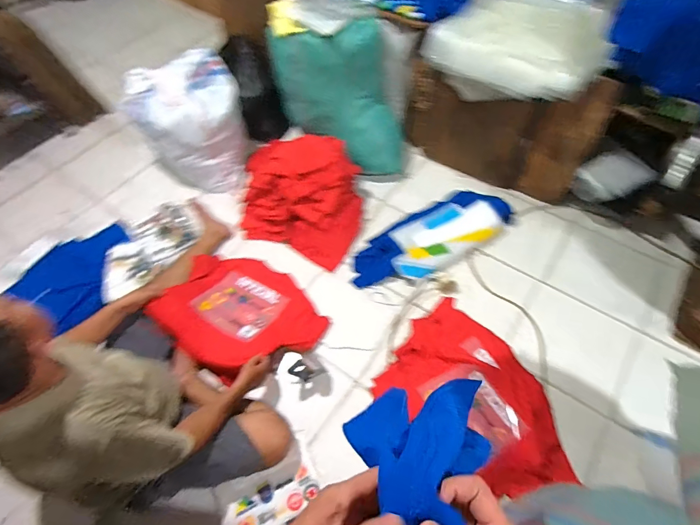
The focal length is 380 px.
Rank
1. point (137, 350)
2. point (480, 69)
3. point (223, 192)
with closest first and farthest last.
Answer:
point (137, 350)
point (480, 69)
point (223, 192)

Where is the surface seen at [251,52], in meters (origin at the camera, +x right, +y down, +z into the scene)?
(-0.501, -1.075, 1.993)

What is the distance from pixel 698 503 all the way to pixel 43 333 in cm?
128.1

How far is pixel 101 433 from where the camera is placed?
88.3cm

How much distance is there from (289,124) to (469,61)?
39.60 inches

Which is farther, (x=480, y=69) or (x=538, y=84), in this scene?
(x=480, y=69)

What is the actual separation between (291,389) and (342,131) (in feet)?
3.917

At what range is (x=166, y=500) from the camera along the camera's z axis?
1207mm

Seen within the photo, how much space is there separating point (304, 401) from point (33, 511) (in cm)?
91.5

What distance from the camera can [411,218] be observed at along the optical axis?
1.782 metres

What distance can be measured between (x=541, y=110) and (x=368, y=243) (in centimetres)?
101.6

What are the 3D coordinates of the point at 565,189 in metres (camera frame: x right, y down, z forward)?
(1.026, -0.349, 1.804)

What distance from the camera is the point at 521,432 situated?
49.35 inches

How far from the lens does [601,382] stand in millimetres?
1460

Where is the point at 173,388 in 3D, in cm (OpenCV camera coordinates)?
(-56.3, 40.2, 124.0)

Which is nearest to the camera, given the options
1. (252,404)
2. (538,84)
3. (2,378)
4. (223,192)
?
(2,378)

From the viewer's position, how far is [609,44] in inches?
54.56

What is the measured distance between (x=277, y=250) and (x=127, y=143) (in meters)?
1.021

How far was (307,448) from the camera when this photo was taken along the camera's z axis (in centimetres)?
133.0

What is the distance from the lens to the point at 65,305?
160.0cm

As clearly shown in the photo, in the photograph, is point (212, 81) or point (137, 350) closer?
point (137, 350)

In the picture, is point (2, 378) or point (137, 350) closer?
point (2, 378)

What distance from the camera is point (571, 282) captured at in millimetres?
1616
